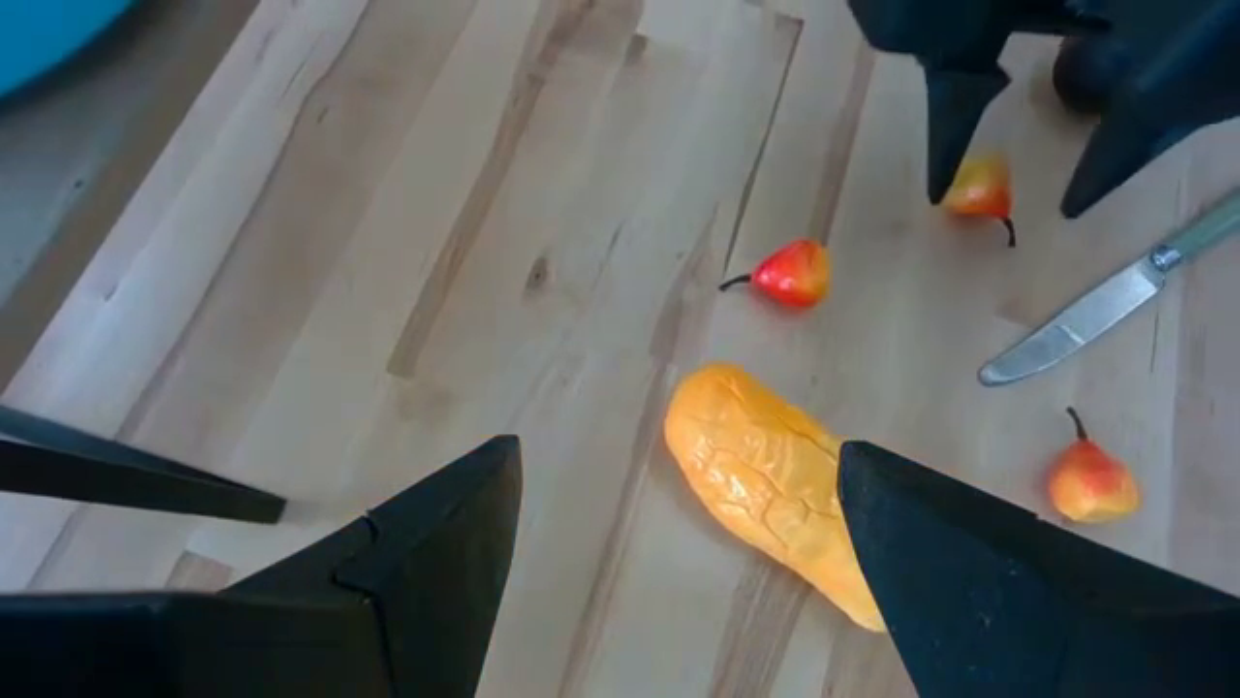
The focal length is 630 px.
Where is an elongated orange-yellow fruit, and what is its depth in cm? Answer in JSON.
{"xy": [777, 493], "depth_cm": 22.3}
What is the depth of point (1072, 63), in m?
0.321
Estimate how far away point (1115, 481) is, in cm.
25.3
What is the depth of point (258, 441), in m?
0.267
